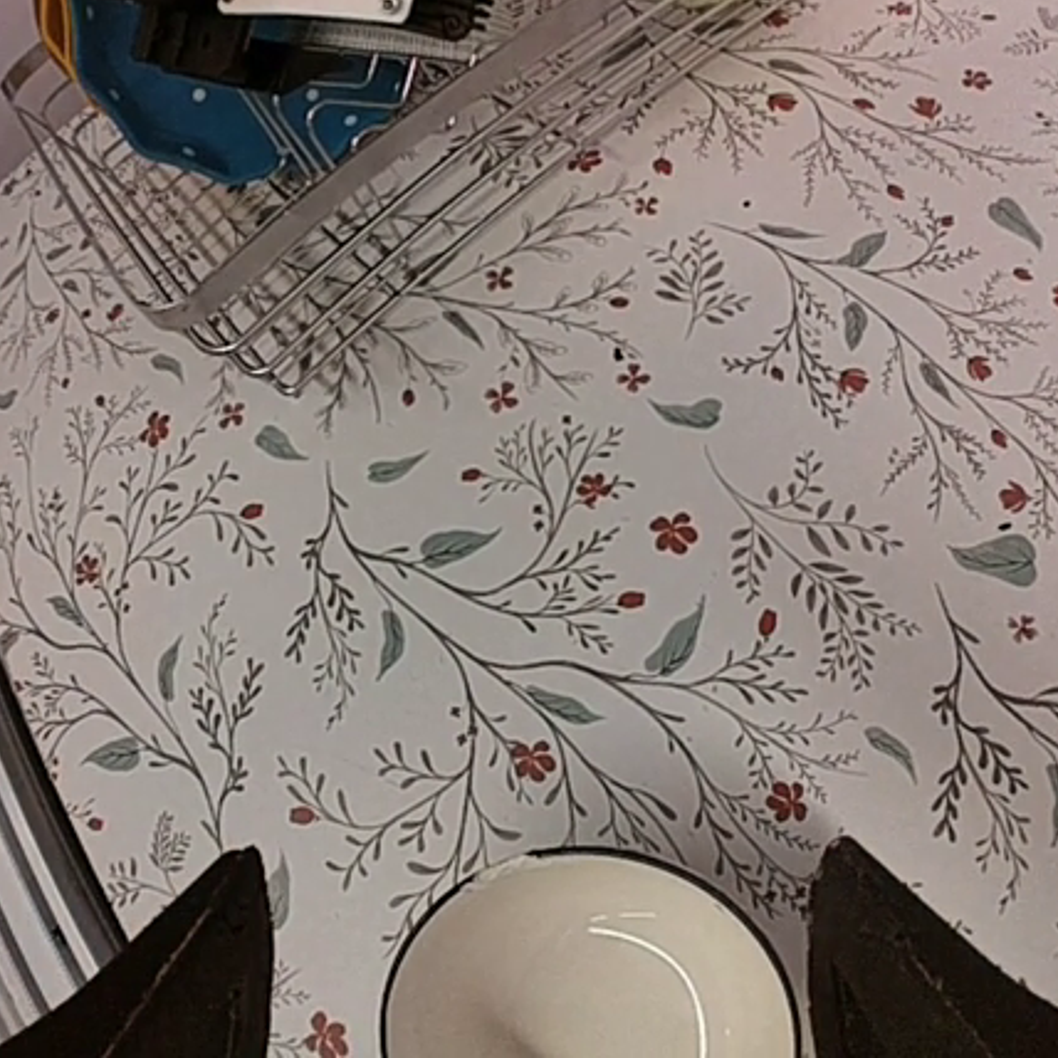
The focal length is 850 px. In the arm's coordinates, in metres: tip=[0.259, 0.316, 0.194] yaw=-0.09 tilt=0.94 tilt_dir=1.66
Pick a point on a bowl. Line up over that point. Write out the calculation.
Bowl: at (574, 952)
Going straight down, the gripper lands at: (648, 874)
Gap right in the picture ≈ -0.033 m
Gap up in the picture ≈ -0.027 m
Picture right, in the arm's axes = (cos(yaw), sin(yaw)) = (cos(-0.09), sin(-0.09)) = (0.996, -0.090)
Picture up, in the arm's axes = (-sin(yaw), cos(yaw)) = (0.090, 0.996)
Move = gap right × picture right + gap up × picture up = -0.033 × (0.996, -0.090) + (-0.027) × (0.090, 0.996) = (-0.035, -0.024) m
Target = tip + move = (0.259, 0.316) + (-0.035, -0.024) = (0.224, 0.292) m
Length of the move = √((-0.035)² + (-0.024)²) = 0.042 m
Lined up to begin with (within 0.02 m)? 0.042 ≥ 0.02, so no
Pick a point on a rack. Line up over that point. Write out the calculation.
Rack: at (584, 13)
Going straight down, the gripper lands at: (648, 874)
Gap right in the picture ≈ 0.008 m (as if seen from straight overhead; perspective puts the point's pixel left of the landing spot)
Gap up in the picture ≈ 0.286 m
Picture right, in the arm's axes = (cos(yaw), sin(yaw)) = (cos(-0.09), sin(-0.09)) = (0.996, -0.090)
Picture up, in the arm's axes = (-sin(yaw), cos(yaw)) = (0.090, 0.996)
Move = gap right × picture right + gap up × picture up = 0.008 × (0.996, -0.090) + 0.286 × (0.090, 0.996) = (0.034, 0.284) m
Target = tip + move = (0.259, 0.316) + (0.034, 0.284) = (0.293, 0.600) m
Length of the move = √(0.034² + 0.284²) = 0.286 m
Lined up to begin with (within 0.02 m)? 0.286 ≥ 0.02, so no
